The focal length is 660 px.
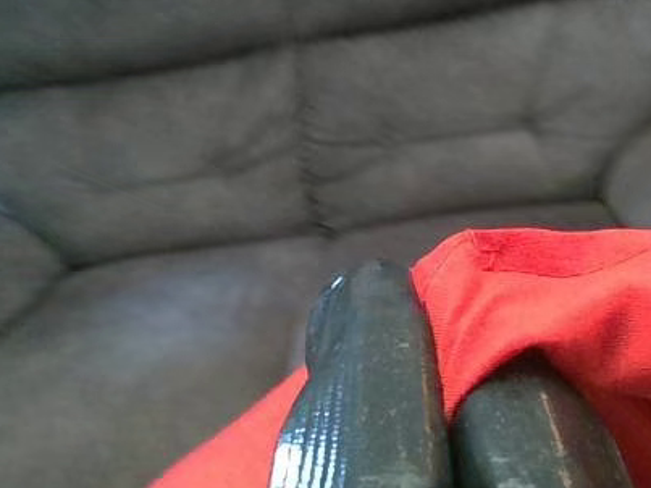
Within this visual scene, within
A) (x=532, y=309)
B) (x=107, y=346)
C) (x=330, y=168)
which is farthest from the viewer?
(x=330, y=168)

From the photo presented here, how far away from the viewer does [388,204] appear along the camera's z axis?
1012 mm

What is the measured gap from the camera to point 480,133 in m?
0.972

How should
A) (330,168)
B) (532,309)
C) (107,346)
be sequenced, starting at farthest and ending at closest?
(330,168) → (107,346) → (532,309)

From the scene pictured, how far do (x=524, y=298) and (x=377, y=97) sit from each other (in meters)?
0.957

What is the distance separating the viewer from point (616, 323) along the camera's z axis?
0.211 feet

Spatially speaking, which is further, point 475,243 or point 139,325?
point 139,325

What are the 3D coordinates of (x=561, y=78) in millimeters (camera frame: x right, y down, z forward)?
(345, -243, 941)

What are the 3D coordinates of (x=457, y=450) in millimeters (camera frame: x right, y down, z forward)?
(12, 19, 60)

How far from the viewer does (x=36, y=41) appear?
1.057 metres

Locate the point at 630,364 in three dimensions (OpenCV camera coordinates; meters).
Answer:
(0.030, 0.012, 0.063)

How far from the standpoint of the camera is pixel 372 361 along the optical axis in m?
0.063

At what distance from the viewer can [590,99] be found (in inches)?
36.83

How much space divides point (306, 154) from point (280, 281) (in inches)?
9.39

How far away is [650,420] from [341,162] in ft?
3.182

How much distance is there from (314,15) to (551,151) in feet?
1.350

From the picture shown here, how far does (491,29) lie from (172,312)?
0.610m

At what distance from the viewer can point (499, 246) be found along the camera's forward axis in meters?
0.080

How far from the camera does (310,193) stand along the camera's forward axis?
1057mm

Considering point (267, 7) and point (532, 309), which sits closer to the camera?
point (532, 309)

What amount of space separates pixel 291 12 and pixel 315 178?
10.08 inches

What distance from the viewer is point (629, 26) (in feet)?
3.008
